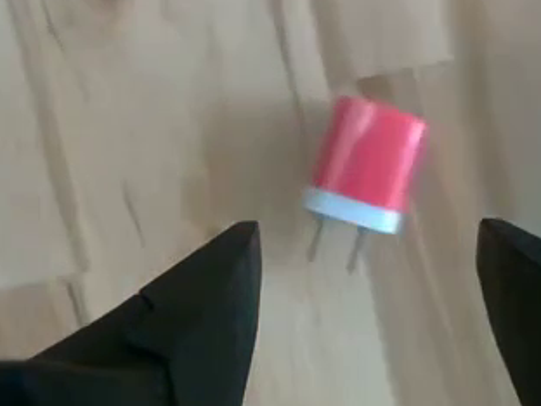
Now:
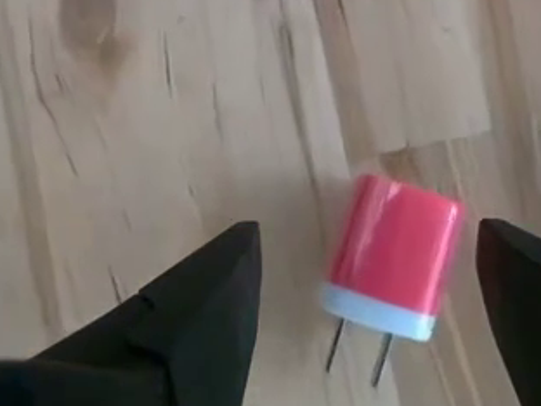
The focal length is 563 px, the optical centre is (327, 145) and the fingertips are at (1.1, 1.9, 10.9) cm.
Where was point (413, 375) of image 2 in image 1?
[382, 264]
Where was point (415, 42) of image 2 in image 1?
out of view
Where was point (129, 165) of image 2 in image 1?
[134, 91]
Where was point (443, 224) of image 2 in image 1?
[410, 136]
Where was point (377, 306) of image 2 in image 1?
[352, 204]
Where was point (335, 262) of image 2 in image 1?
[317, 170]
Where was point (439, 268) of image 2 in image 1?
[405, 173]
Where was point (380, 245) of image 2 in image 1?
[356, 156]
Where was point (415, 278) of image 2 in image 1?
[385, 181]
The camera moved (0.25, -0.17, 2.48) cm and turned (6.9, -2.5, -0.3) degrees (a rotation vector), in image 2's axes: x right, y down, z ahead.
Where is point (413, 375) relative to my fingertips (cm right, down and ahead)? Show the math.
Same point in image 1: (382, 264)
Lens distortion: small
Without the rotation = (382, 264) rotated by (-6.9, 2.5, 0.3) degrees = (408, 338)
Parallax in y = 338 - 375 = -37 px
Pixels from centre = 338 - 145 = 193 px
Depth = (focal length · move down - pixels from centre · move ahead) / parallax = (563 · (-0.17) - 193 · 2.48) / (-37) = (-95.71 - 478.64) / (-37) = -574.35 / (-37) = 15.5 cm
Right of the camera = (x - centre x) · depth / focal length = (413 - 327) · 15.5 / 563 = 2.4 cm
Down from the camera = (y - centre y) · depth / focal length = (375 - 145) · 15.5 / 563 = 6.3 cm
From the fingertips = (right, down, depth) - fingertips = (2.4, 6.3, 15.5) - (1.1, 1.9, 10.9) = (1.3, 4.4, 4.6) cm
Between the fingers? no
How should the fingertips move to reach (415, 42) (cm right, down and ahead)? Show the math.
Same point in image 1: out of view, so can't triangulate
Estimated depth ≈ 16.9 cm
Right of the camera = (x - centre x) · depth / focal length = (415 - 327) · 16.9 / 563 = 2.6 cm
Down from the camera = (y - centre y) · depth / focal length = (42 - 145) · 16.9 / 563 = -3.1 cm
From the fingertips = (right, down, depth) - fingertips = (2.6, -3.1, 16.9) - (1.1, 1.9, 10.9) = (1.5, -5.0, 6.0) cm
Between the fingers? no
